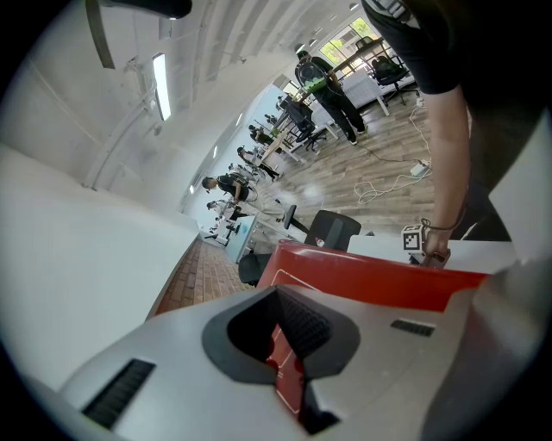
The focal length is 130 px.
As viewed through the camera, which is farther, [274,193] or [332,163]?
[274,193]

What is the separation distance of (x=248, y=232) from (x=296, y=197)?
1.275m

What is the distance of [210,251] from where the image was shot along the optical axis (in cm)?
205.7

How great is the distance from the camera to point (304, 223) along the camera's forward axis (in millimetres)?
2139

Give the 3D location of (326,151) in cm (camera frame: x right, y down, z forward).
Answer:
(112.2, -152.1, 247.4)

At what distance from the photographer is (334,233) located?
72.6cm

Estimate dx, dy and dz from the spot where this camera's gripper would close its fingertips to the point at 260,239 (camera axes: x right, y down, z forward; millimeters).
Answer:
(-371, 446, 3299)

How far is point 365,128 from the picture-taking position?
1767 millimetres

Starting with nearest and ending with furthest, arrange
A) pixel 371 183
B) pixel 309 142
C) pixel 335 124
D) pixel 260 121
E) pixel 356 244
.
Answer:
1. pixel 356 244
2. pixel 371 183
3. pixel 335 124
4. pixel 309 142
5. pixel 260 121

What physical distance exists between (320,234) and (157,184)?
3.540m

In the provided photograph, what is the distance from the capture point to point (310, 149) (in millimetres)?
3053

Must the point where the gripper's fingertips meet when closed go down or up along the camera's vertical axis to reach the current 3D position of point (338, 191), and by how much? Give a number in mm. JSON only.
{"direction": "up", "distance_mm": 504}

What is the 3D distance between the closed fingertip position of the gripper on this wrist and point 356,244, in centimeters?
61.5

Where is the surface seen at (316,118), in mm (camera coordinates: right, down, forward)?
(883, -2147, 2189)

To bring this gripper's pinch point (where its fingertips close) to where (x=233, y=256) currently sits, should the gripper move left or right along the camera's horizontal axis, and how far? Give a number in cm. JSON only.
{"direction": "left", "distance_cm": 72.5}

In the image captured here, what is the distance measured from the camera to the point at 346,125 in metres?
1.764

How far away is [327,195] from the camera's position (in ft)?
6.460

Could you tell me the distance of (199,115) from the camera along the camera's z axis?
8.322 ft

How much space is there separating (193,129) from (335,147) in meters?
3.418

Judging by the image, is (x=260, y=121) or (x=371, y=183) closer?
(x=371, y=183)

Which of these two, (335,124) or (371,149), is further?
(335,124)

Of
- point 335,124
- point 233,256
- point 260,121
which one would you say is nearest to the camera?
point 233,256

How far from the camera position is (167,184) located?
8.211ft

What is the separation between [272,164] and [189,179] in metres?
2.995

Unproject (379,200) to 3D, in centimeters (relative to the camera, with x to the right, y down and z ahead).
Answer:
(120.3, -24.1, 122.3)

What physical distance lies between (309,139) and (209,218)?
3534 mm

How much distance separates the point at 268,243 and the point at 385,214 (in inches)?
93.91
